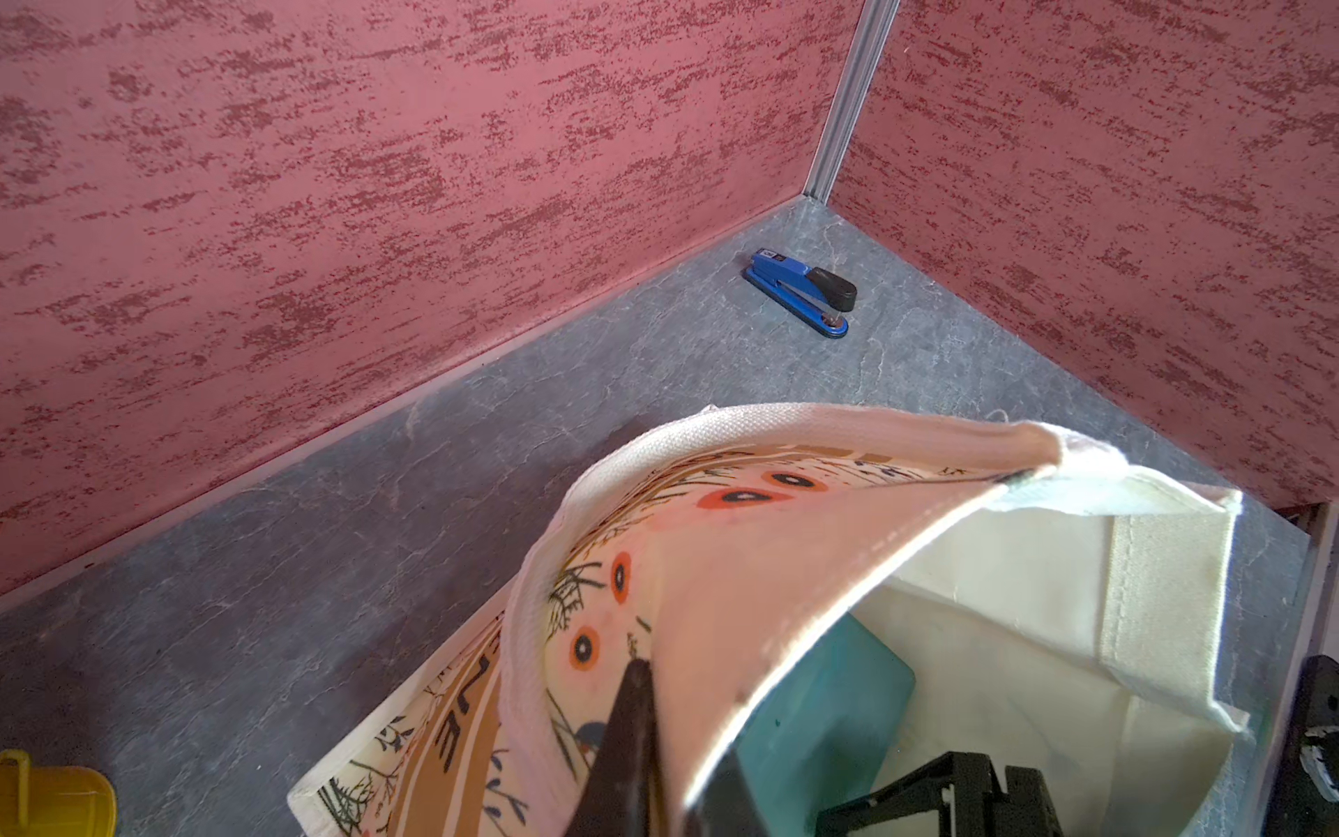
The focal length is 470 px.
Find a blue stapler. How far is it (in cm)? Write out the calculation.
Location: (806, 289)
Edges: (754, 253), (840, 311)
Size in pixels = √((840 - 754)² + (311 - 253)²) = 104 px
True size ≈ 13.3 cm
Depth = focal length × true size / size in pixels = 470 × 13.3 / 104 = 60.1 cm
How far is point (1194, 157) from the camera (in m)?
0.49
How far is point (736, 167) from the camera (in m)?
0.65
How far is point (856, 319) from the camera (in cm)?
62.9
